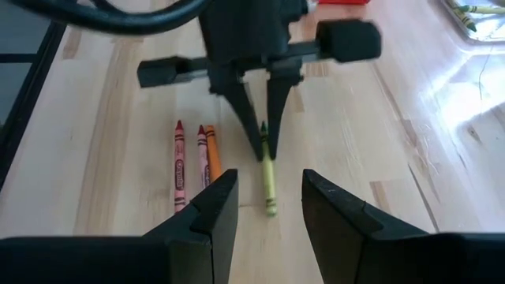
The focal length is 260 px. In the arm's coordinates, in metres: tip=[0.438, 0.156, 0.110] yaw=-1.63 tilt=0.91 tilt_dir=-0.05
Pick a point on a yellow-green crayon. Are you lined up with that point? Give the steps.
Yellow-green crayon: at (269, 177)
Going straight down, the gripper lands at: (265, 237)
Error right in the picture ~ 0.004 m
Error up in the picture ~ 0.048 m
Picture right, in the arm's axes = (cos(yaw), sin(yaw)) = (cos(-1.63), sin(-1.63)) = (-0.059, -0.998)
Picture up, in the arm's axes = (-sin(yaw), cos(yaw)) = (0.998, -0.059)
Move = error right * picture right + error up * picture up = 0.004 * (-0.059, -0.998) + 0.048 * (0.998, -0.059) = (0.048, -0.007) m
New position = tip + move = (0.438, 0.156) + (0.048, -0.007) = (0.486, 0.149) m
Length of the move = sqrt(0.048**2 + (-0.007)**2) = 0.049 m
Lined up (within 0.02 m)? 0.049 >= 0.02, so no
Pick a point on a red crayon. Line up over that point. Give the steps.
Red crayon: at (179, 198)
Going straight down, the gripper lands at: (265, 237)
Error right in the picture ~ -0.070 m
Error up in the picture ~ 0.029 m
Picture right, in the arm's axes = (cos(yaw), sin(yaw)) = (cos(-1.63), sin(-1.63)) = (-0.059, -0.998)
Picture up, in the arm's axes = (-sin(yaw), cos(yaw)) = (0.998, -0.059)
Move = error right * picture right + error up * picture up = -0.070 * (-0.059, -0.998) + 0.029 * (0.998, -0.059) = (0.033, 0.068) m
New position = tip + move = (0.438, 0.156) + (0.033, 0.068) = (0.471, 0.224) m
Length of the move = sqrt(0.033**2 + 0.068**2) = 0.076 m
Lined up before the move (within 0.02 m)? 0.076 >= 0.02, so no
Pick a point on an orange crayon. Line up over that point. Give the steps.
Orange crayon: at (215, 162)
Going straight down, the gripper lands at: (265, 237)
Error right in the picture ~ -0.044 m
Error up in the picture ~ 0.063 m
Picture right, in the arm's axes = (cos(yaw), sin(yaw)) = (cos(-1.63), sin(-1.63)) = (-0.059, -0.998)
Picture up, in the arm's axes = (-sin(yaw), cos(yaw)) = (0.998, -0.059)
Move = error right * picture right + error up * picture up = -0.044 * (-0.059, -0.998) + 0.063 * (0.998, -0.059) = (0.065, 0.040) m
New position = tip + move = (0.438, 0.156) + (0.065, 0.040) = (0.503, 0.196) m
Length of the move = sqrt(0.065**2 + 0.040**2) = 0.076 m
Lined up before the move (within 0.02 m)? 0.076 >= 0.02, so no
